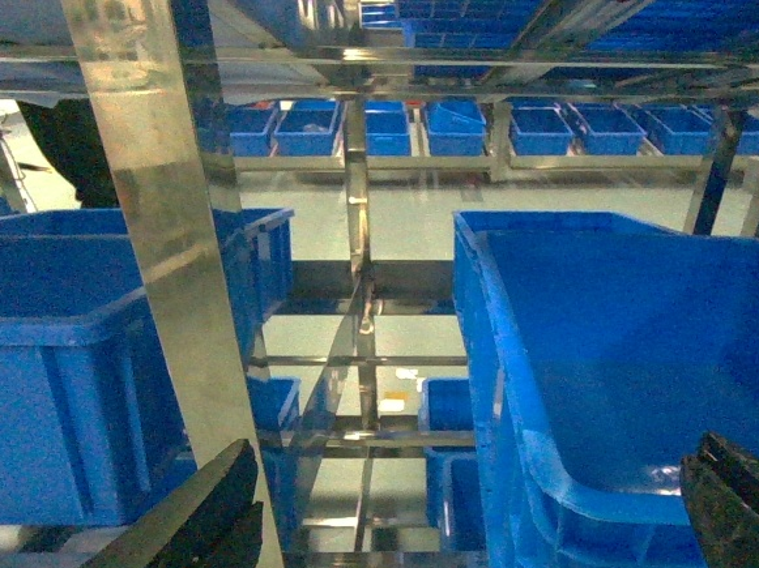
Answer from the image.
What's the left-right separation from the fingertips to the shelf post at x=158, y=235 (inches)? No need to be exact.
5 inches to the left, roughly.

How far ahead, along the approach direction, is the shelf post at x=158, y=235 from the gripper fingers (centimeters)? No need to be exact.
14 centimeters forward.

